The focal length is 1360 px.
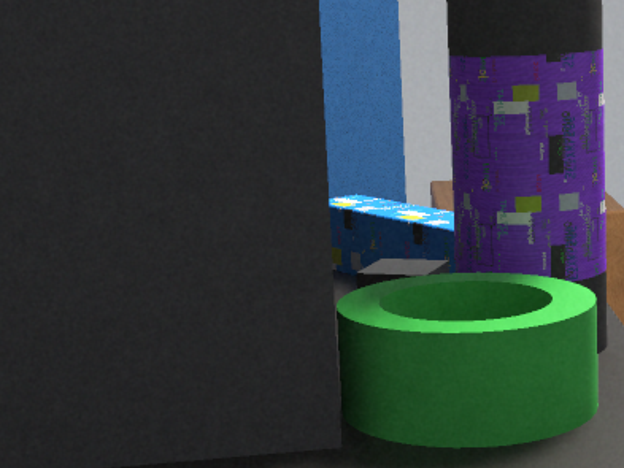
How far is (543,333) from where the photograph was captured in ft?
1.786

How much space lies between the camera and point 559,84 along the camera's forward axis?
635 millimetres

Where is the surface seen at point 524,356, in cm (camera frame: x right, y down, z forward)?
(8.5, 4.9, 54.2)

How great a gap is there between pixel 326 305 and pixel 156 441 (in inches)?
3.45

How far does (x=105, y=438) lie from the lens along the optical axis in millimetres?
546

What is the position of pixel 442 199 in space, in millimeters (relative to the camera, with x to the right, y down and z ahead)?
(261, -70, 2710)

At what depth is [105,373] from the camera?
54.2cm

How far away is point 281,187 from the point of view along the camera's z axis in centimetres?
53.5

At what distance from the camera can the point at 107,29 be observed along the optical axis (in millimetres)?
519

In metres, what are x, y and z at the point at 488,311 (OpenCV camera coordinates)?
(0.082, 0.036, 0.631)

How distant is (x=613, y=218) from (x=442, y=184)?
516 millimetres

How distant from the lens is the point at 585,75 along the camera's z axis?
2.104 feet

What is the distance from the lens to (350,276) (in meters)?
0.882

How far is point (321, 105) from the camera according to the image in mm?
531
